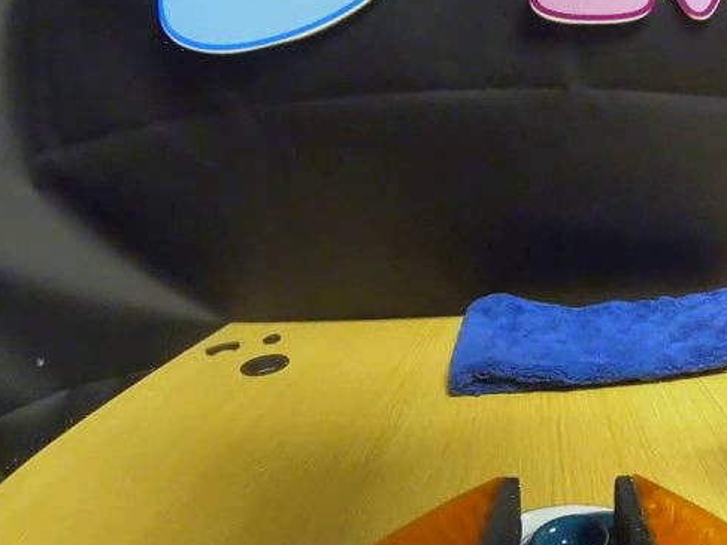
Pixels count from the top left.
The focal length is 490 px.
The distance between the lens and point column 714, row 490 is 18.3 cm.
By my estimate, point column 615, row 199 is 41.0 cm from the camera.
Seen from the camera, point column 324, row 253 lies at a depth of 53.7 cm.
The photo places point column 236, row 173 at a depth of 51.0 cm.
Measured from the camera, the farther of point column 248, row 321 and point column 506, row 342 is point column 248, row 321.
